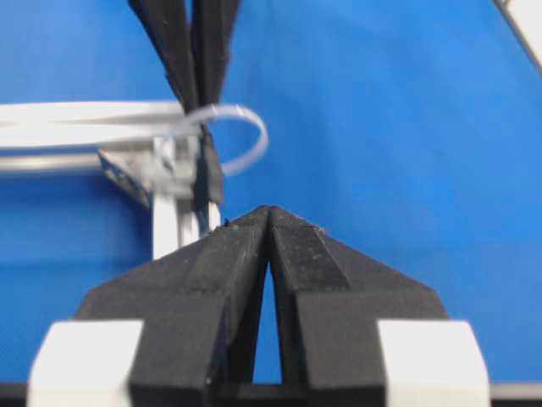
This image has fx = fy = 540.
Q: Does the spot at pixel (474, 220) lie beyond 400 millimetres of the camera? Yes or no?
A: No
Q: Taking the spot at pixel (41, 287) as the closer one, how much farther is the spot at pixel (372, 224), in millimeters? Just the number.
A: 44
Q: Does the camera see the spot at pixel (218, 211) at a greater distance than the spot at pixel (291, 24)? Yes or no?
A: No
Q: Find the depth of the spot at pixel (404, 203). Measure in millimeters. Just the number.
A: 318
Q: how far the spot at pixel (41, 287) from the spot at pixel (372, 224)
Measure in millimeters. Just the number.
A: 178
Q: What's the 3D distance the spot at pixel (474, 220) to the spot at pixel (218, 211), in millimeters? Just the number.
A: 168
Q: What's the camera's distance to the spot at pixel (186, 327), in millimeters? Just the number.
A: 69
